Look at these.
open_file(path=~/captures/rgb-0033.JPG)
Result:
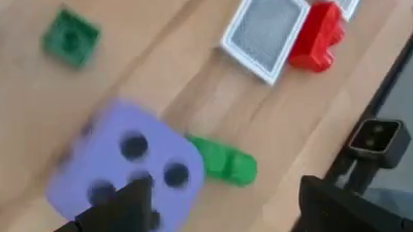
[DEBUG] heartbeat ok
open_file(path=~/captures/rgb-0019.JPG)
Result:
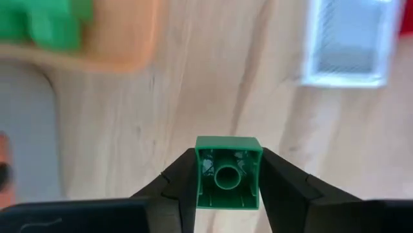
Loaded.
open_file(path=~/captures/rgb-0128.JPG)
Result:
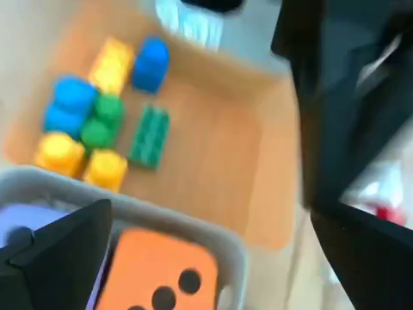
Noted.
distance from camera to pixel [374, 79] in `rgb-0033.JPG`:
40.1 centimeters
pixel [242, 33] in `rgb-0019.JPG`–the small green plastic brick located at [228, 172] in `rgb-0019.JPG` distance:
10.7 centimeters
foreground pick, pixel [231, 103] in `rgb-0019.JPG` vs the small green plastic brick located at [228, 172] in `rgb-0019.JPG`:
the small green plastic brick located at [228, 172] in `rgb-0019.JPG`
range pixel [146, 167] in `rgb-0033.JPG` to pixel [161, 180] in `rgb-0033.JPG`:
1.3 centimeters
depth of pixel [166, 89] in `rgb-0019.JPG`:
16.1 centimeters
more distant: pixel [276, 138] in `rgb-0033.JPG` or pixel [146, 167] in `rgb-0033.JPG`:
pixel [276, 138] in `rgb-0033.JPG`
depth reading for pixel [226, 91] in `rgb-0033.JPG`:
31.0 centimeters
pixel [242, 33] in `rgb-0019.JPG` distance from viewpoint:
15.8 centimeters
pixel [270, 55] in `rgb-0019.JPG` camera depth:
16.3 centimeters
